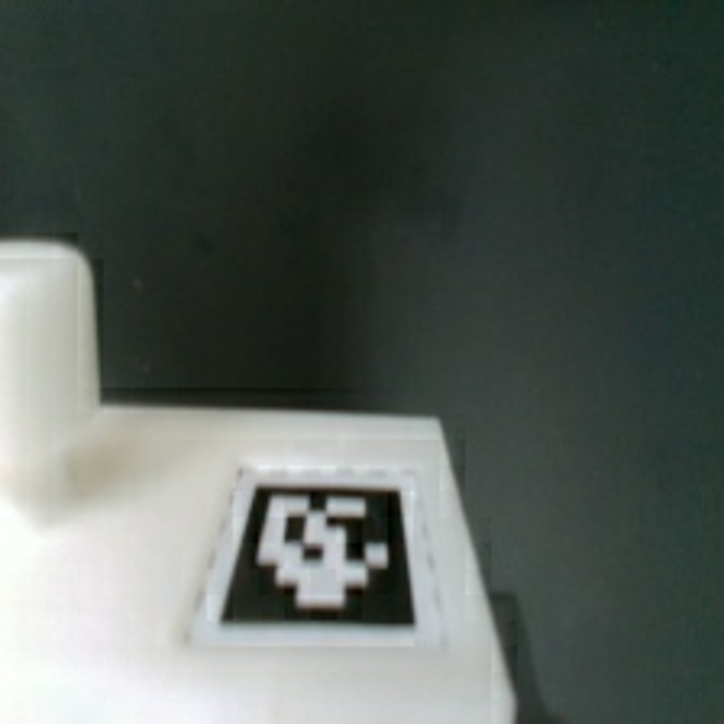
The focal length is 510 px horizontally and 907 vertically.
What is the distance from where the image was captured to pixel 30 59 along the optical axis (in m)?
0.119

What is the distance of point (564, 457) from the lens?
0.142 meters

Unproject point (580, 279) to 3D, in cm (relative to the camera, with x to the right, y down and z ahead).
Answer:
(5.5, -1.1, 13.1)

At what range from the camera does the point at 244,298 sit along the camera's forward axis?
13.2 cm

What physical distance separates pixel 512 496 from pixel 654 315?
45 millimetres

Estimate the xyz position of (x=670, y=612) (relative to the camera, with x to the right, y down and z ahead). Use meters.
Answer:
(0.091, 0.043, 0.153)

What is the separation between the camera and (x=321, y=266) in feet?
0.427

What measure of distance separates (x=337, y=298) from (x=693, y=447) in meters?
0.101

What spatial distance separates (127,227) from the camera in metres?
0.128

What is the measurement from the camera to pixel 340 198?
0.127 metres

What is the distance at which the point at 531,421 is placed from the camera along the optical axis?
140mm

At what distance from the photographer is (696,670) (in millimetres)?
157

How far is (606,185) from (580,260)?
12 mm

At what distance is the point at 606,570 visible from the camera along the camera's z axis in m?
0.149

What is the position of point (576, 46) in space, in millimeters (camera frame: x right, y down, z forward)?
(49, -41, 120)

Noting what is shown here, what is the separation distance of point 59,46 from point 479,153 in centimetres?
10.0

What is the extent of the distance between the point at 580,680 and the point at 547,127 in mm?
96
